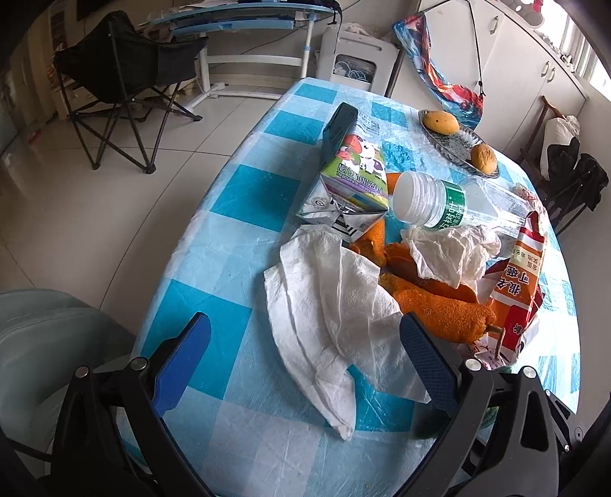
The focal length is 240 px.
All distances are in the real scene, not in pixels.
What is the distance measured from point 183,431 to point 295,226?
0.495 feet

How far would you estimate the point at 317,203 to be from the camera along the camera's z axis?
13.5cm

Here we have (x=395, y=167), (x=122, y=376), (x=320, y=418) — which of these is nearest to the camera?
(x=122, y=376)

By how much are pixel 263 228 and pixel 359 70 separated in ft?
3.78

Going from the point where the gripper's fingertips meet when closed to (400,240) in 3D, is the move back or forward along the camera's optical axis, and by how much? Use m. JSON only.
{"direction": "forward", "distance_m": 0.041}

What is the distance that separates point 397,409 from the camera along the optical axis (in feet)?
0.35

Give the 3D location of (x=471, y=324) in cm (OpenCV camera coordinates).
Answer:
(9.9, 4.5, 10.8)

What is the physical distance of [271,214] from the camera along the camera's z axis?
0.550ft

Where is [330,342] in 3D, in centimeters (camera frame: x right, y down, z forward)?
(1.5, 5.3, 12.5)

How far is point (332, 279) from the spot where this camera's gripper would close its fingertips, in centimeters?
2.4

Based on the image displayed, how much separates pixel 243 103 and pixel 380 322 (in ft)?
4.38

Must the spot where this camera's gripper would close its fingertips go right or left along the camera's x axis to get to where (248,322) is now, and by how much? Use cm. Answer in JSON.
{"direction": "left", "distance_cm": 3.1}

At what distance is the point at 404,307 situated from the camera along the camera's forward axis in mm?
123

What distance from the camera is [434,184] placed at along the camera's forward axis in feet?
0.48

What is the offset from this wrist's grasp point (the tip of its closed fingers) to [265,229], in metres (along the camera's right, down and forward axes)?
(-0.026, -0.048, 0.030)

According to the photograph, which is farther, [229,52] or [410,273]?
[229,52]

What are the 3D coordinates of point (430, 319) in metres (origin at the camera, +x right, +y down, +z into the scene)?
(0.073, 0.041, 0.118)

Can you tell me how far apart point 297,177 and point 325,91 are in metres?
0.21

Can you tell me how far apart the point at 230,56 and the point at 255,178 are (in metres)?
1.27

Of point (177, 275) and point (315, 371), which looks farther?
point (177, 275)

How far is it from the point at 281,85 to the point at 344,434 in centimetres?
154.2

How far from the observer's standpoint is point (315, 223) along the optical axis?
0.496 ft

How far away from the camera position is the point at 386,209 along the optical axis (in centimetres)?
12.6

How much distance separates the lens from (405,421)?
0.10 metres

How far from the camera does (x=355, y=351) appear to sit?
116 millimetres

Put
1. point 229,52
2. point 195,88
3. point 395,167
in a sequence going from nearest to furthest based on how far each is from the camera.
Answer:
point 395,167
point 229,52
point 195,88

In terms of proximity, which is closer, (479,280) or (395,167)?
(479,280)
